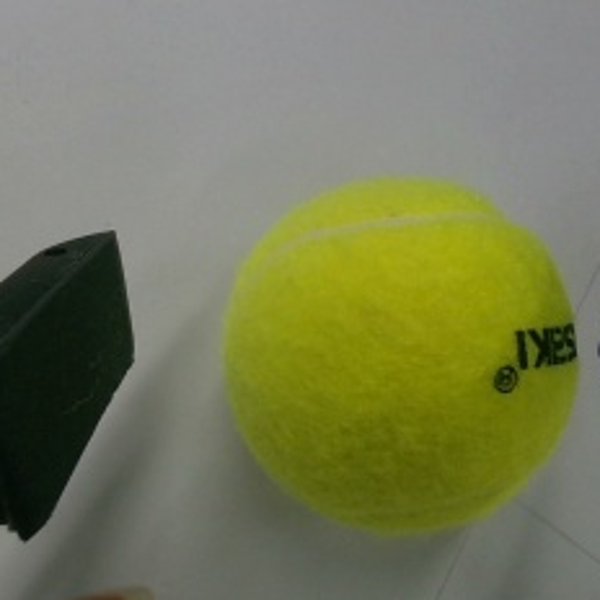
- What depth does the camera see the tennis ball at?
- About 7.9 centimeters.
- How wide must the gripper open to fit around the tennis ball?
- About 5.7 centimeters.
